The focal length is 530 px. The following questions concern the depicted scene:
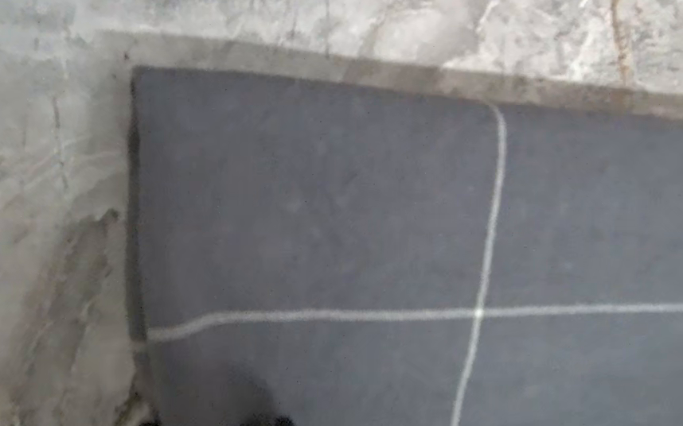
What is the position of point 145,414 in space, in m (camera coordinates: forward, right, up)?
(0.097, -0.036, -0.034)

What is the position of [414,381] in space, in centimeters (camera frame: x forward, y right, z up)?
(11.7, 1.3, -3.0)

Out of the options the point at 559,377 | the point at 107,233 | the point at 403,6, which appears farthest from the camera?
the point at 559,377

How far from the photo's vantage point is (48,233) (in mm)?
83

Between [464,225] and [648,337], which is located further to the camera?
[648,337]

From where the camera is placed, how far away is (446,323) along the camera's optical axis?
119 mm

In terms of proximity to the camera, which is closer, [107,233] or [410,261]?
[107,233]

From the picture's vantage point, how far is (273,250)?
98mm

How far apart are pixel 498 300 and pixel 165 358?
0.070 metres

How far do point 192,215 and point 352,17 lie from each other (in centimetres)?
4.9

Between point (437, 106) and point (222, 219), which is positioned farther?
point (437, 106)

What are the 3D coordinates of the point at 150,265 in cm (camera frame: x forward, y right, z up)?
(9.0, -3.3, -0.9)

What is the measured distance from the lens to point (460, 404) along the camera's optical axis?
123 millimetres

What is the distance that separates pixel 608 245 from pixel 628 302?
0.044 feet

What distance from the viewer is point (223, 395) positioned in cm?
9.5

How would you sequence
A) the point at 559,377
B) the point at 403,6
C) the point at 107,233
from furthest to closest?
1. the point at 559,377
2. the point at 403,6
3. the point at 107,233

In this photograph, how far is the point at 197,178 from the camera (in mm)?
90

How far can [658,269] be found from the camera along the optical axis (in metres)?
0.145

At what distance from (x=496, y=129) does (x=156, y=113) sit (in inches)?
2.76

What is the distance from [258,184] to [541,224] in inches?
2.53

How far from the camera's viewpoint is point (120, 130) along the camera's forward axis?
8.7cm

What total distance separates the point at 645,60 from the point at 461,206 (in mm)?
68

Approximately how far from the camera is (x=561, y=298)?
0.436 ft
